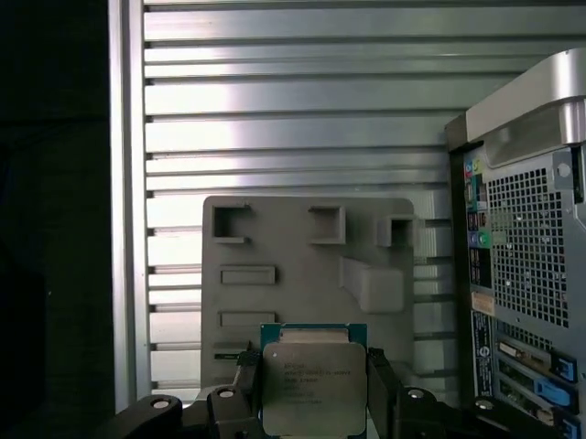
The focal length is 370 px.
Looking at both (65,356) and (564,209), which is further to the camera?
(65,356)

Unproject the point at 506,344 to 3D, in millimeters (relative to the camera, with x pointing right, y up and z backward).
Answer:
(200, -112, -333)

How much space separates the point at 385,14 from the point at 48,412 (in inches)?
58.08

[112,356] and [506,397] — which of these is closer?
[506,397]

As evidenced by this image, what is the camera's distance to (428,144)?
1.268 ft

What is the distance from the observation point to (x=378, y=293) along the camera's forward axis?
23.5cm

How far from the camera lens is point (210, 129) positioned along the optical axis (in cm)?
38.3

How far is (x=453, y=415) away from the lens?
0.354 feet

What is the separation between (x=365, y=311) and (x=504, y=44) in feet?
1.140

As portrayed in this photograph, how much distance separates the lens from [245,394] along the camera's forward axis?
11.5 centimetres

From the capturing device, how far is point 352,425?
0.484ft

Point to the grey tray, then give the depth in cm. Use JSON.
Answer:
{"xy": [302, 265], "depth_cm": 37.4}

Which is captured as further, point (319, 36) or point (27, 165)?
point (27, 165)

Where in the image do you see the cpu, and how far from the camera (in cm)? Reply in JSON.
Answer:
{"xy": [315, 389], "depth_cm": 14.8}

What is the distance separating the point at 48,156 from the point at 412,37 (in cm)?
125.5

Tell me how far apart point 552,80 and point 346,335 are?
0.685 feet

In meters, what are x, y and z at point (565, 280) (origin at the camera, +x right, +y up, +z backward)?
(0.185, -0.039, -0.242)

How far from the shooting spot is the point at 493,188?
31.9 cm

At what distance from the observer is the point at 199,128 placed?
38.3 cm
